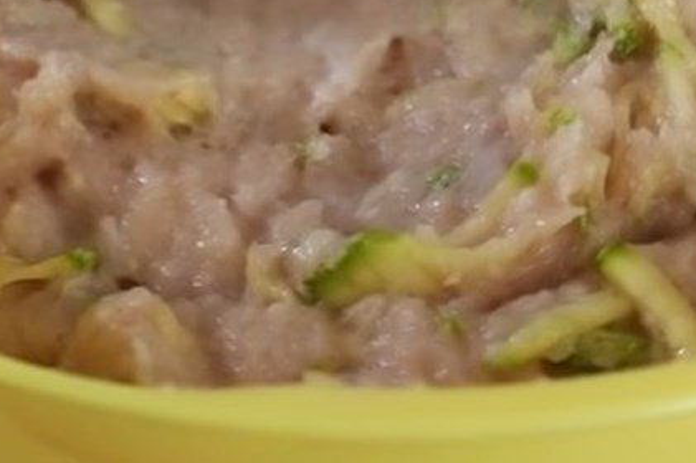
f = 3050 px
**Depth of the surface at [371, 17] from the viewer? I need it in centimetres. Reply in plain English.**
It's about 51cm away.

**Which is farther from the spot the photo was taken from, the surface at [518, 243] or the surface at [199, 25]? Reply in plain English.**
I'd go with the surface at [199, 25].

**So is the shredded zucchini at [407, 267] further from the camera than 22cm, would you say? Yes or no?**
yes

